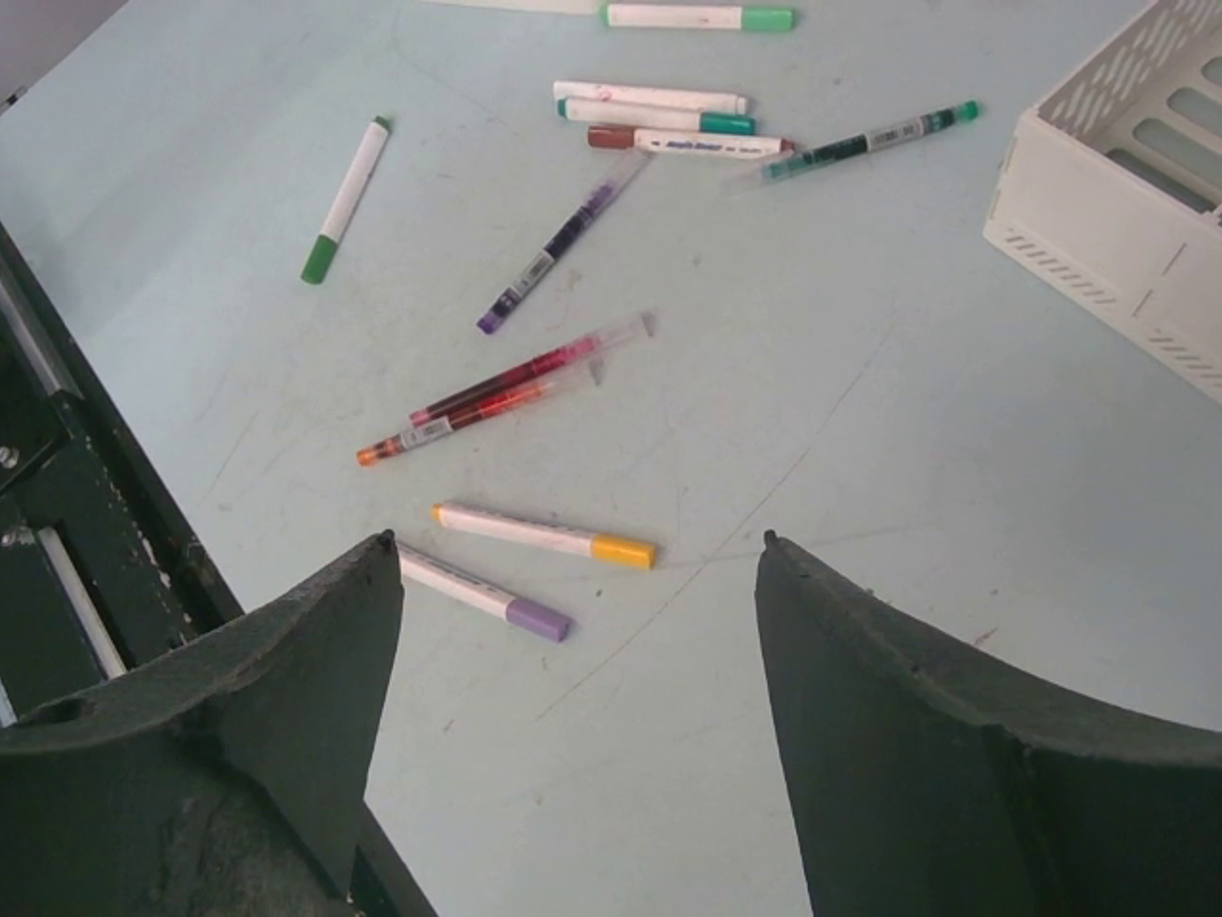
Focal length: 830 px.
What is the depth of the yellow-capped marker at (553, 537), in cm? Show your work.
True size ~ 12.3 cm
Opposite edges: (431, 514), (655, 557)
Apparent size = sqrt((655 - 431)**2 + (557 - 514)**2) = 228 px
Distance from the camera = focal length * true size / apparent size = 830 * 12.3 / 228 = 44.8 cm
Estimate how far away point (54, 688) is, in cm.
47.7
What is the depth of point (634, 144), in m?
0.486
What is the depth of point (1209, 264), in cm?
31.4
